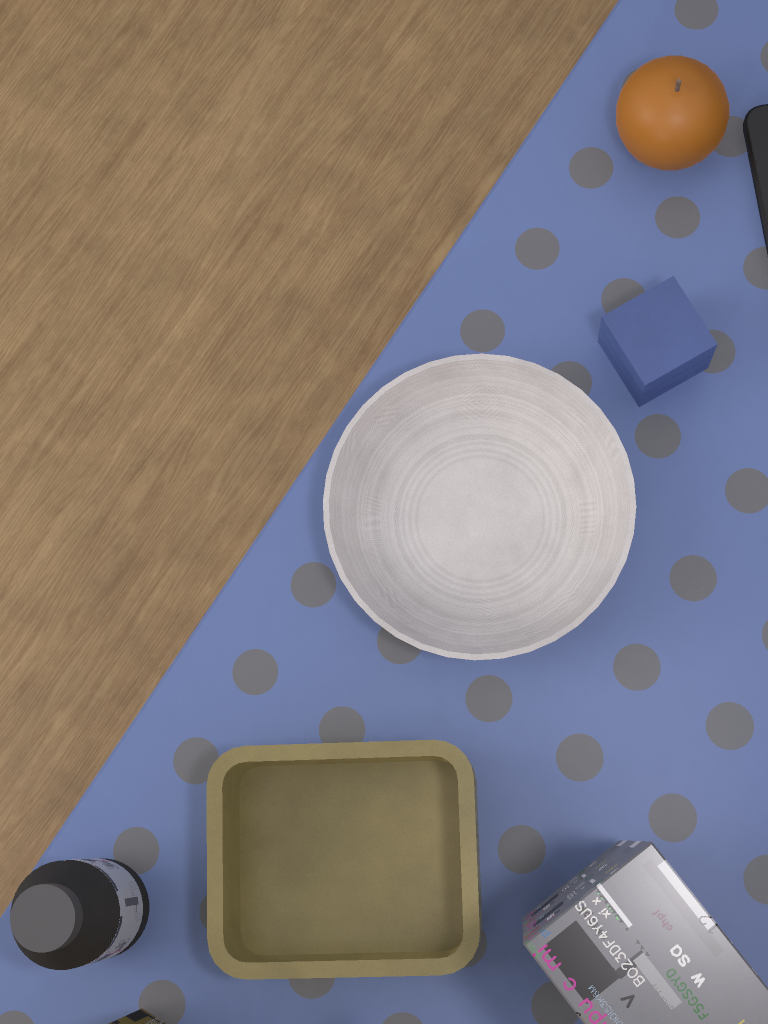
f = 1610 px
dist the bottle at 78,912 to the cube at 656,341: 39.6 cm.
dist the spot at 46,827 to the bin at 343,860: 97.6 cm.
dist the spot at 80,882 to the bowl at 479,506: 27.8 cm.
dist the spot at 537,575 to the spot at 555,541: 2.0 cm.
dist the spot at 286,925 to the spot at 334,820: 5.8 cm.
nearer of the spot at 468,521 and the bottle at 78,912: The bottle at 78,912.
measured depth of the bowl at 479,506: 84.8 cm.
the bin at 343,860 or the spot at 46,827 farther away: The spot at 46,827.
